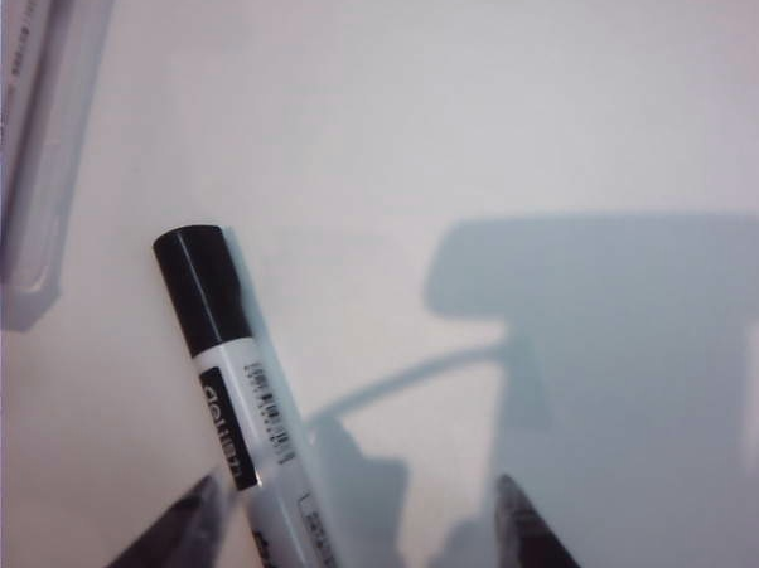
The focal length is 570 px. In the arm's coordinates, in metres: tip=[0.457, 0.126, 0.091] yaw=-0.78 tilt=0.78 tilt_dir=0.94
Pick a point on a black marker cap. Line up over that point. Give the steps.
Black marker cap: at (192, 253)
Where the gripper would land: (399, 459)
Error right in the picture: about -0.049 m
Error up in the picture: about 0.047 m
Picture right, in the arm's axes = (cos(yaw), sin(yaw)) = (cos(-0.78), sin(-0.78)) = (0.711, -0.703)
Picture up, in the arm's axes = (-sin(yaw), cos(yaw)) = (0.703, 0.711)
Move = error right * picture right + error up * picture up = -0.049 * (0.711, -0.703) + 0.047 * (0.703, 0.711) = (-0.002, 0.068) m
Target = tip + move = (0.457, 0.126) + (-0.002, 0.068) = (0.455, 0.194) m
Distance to move = sqrt((-0.002)^2 + 0.068^2) = 0.068 m
Lined up to begin with (within 0.02 m)? 0.068 >= 0.02, so no
